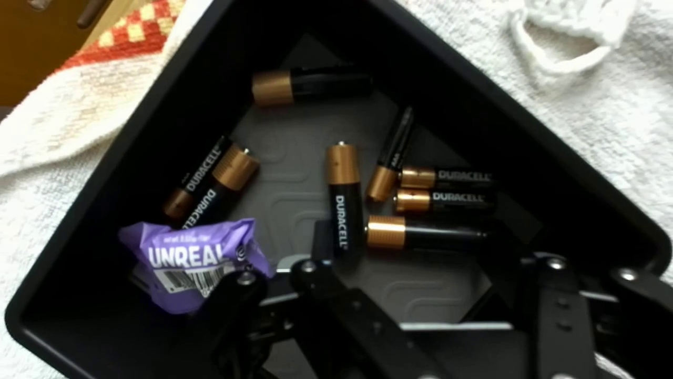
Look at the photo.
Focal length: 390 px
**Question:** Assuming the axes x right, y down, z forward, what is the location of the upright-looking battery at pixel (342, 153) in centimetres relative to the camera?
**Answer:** (0.2, -1.6, 15.7)

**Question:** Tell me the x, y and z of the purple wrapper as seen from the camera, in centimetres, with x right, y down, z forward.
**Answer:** (-5.4, 2.4, 14.0)

